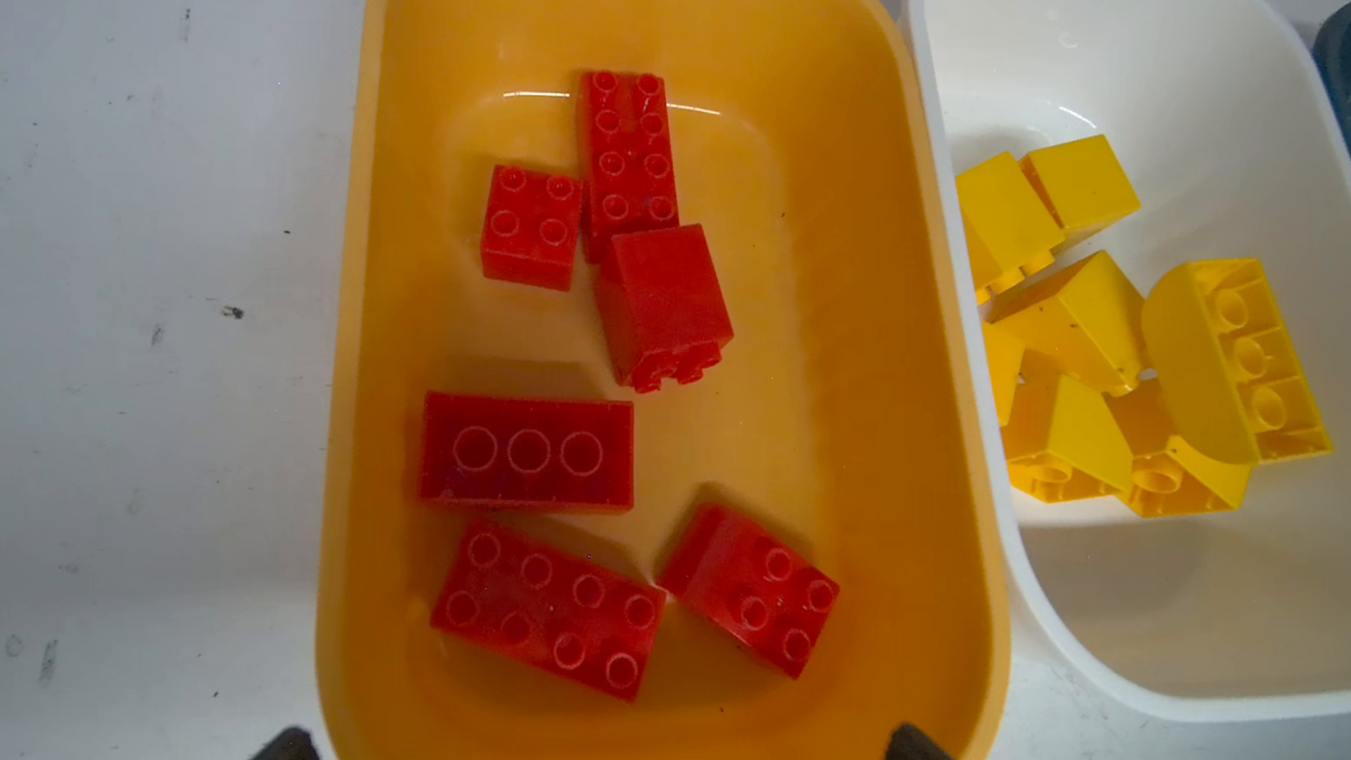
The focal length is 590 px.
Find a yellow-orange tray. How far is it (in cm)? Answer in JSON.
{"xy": [830, 44], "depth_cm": 19.7}
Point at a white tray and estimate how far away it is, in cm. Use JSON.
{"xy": [1209, 632], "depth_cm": 20.2}
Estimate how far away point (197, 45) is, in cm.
21.8
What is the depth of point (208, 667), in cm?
17.3
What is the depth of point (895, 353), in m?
0.178
